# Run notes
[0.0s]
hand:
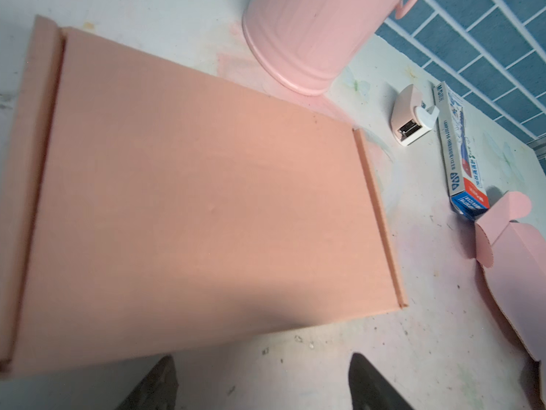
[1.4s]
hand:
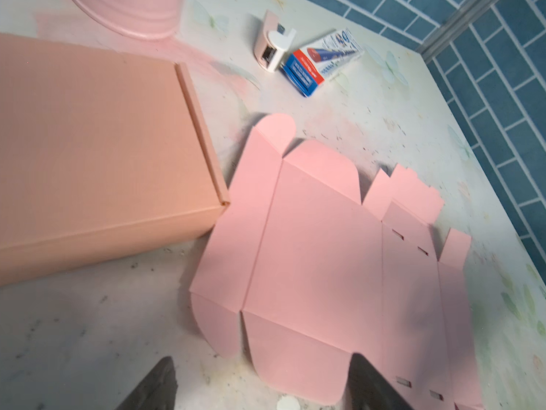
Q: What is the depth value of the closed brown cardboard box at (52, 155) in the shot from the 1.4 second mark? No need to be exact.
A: Somewhere near 11 cm.
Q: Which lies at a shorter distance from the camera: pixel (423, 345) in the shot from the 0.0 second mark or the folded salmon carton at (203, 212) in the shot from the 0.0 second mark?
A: That would be the folded salmon carton at (203, 212) in the shot from the 0.0 second mark.
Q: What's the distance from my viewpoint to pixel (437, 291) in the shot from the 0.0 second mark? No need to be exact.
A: About 22 cm.
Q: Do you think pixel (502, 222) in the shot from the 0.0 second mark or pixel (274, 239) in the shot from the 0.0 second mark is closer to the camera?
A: That's pixel (274, 239) in the shot from the 0.0 second mark.
